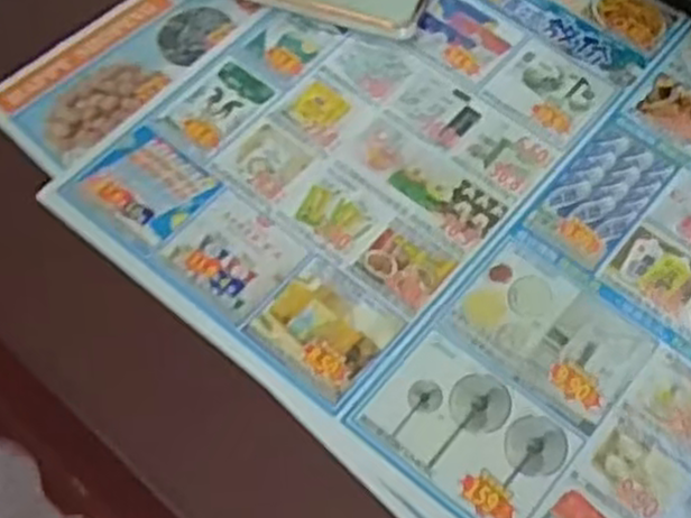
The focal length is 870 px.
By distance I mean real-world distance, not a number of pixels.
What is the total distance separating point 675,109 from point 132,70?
0.23 m

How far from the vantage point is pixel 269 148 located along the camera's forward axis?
0.35 metres

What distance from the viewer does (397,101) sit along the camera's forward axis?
1.192 ft

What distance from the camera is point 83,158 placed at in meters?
0.36

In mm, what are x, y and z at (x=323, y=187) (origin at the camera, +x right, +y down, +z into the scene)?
(-7, -28, 344)

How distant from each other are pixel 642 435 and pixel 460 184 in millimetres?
118

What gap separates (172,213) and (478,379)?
133 mm

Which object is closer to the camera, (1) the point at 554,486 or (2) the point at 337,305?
(1) the point at 554,486

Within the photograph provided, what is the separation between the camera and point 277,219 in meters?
0.34

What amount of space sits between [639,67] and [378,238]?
139 millimetres

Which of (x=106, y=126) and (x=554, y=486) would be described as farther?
(x=106, y=126)

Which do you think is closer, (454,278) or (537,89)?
(454,278)

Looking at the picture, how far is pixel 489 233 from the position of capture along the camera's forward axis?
33.1 centimetres

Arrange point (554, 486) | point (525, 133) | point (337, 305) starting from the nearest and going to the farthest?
point (554, 486), point (337, 305), point (525, 133)

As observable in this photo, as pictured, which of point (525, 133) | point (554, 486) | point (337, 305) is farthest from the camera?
point (525, 133)

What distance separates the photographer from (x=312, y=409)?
0.30 m

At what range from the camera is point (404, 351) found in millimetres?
310

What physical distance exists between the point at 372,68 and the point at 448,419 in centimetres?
15.6

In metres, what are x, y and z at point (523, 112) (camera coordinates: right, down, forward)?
(0.074, -0.060, 0.358)

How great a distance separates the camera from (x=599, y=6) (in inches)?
15.08

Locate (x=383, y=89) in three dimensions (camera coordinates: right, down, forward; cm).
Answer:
(1.7, -7.1, 36.7)

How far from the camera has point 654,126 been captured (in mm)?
351

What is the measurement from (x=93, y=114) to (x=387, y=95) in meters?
0.12
